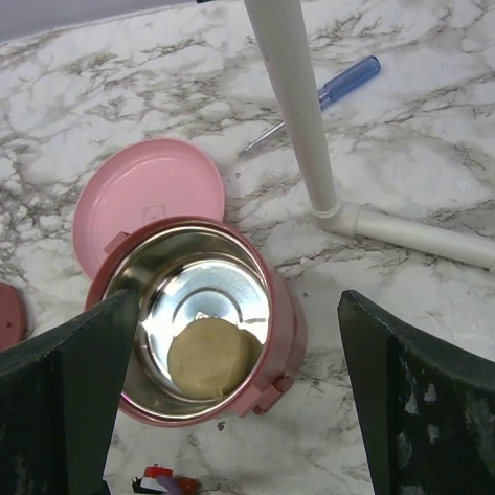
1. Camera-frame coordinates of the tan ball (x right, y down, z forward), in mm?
(-29, 77, 288)
